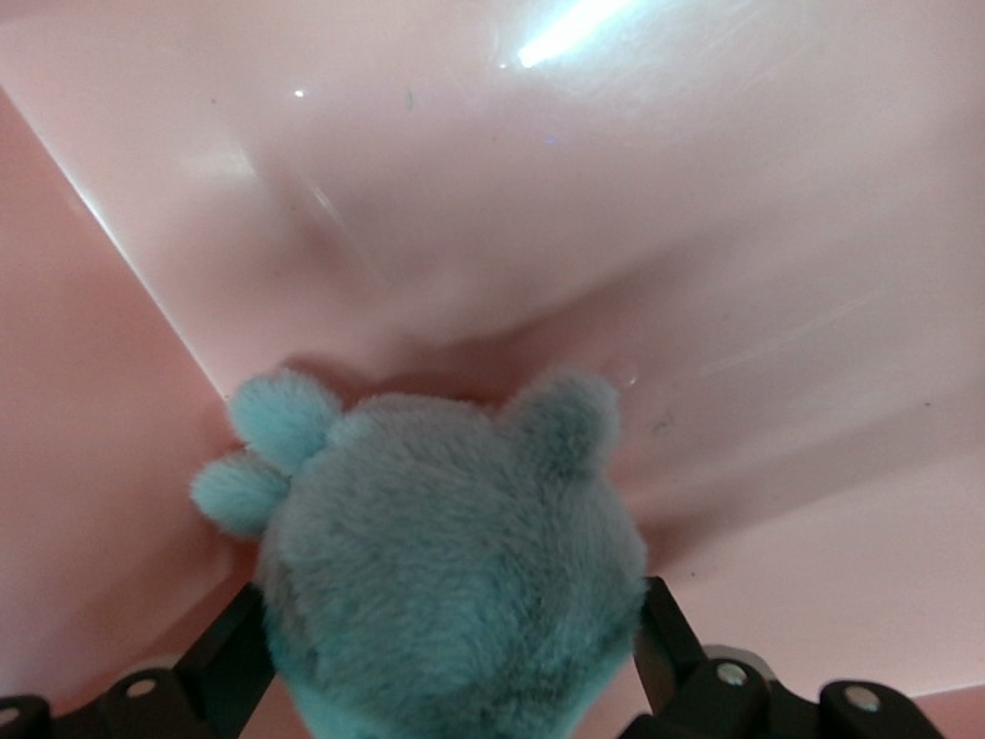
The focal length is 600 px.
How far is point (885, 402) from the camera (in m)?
0.151
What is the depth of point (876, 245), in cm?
13.5
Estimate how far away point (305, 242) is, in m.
0.148
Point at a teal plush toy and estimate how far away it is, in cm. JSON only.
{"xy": [447, 562], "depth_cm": 11.8}
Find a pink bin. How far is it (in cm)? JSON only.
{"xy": [741, 202], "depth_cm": 13.4}
